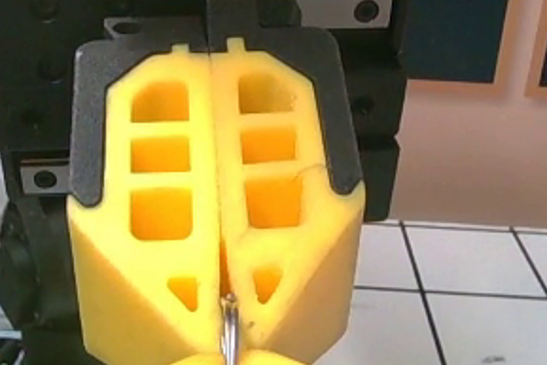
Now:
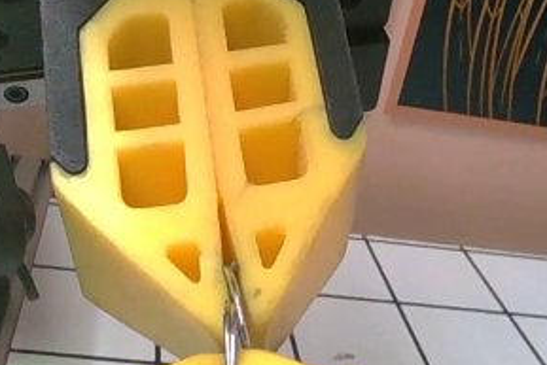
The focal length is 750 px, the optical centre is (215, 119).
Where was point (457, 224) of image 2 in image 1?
out of view
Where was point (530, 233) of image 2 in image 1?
out of view
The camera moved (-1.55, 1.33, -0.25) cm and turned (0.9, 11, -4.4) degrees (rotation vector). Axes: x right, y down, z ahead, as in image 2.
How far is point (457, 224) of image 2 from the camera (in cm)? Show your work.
In image 1: out of view, so can't triangulate
Depth by eye ≈ 79.7 cm
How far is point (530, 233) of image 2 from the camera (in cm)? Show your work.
In image 1: out of view, so can't triangulate
Depth by eye ≈ 81.1 cm
